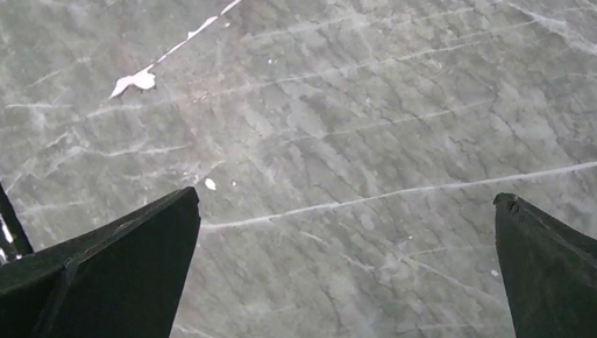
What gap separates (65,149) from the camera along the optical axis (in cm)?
35.0

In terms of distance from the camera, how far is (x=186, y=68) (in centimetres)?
31.9

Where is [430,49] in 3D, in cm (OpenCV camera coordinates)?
(7.3, -6.6, 26.9)

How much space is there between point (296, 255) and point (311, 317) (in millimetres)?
36

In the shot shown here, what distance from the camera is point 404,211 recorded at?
277mm

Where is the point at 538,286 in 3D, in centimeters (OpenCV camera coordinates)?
(5.3, 2.6, 10.7)

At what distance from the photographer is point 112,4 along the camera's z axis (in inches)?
13.23

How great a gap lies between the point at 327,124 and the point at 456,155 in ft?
0.246

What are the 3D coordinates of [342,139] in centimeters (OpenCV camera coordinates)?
(2.6, -1.7, 28.7)

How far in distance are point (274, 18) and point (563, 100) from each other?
0.170 m

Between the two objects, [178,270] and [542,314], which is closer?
[542,314]

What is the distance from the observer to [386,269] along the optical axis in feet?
0.923

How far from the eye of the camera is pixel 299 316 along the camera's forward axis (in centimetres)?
29.9

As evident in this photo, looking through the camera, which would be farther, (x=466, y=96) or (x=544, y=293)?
(x=466, y=96)

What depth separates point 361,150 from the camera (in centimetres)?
28.4

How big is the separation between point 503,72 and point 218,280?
0.204 metres

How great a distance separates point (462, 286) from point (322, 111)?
0.407 ft

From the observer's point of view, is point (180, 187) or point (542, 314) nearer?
point (542, 314)

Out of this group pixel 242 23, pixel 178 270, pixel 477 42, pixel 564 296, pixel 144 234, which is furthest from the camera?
pixel 242 23

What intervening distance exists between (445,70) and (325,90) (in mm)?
69

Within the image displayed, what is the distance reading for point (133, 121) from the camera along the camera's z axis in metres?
0.333

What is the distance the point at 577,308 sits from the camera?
0.285 feet

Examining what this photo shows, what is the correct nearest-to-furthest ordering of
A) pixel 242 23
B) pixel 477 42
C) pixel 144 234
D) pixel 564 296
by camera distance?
pixel 564 296
pixel 144 234
pixel 477 42
pixel 242 23
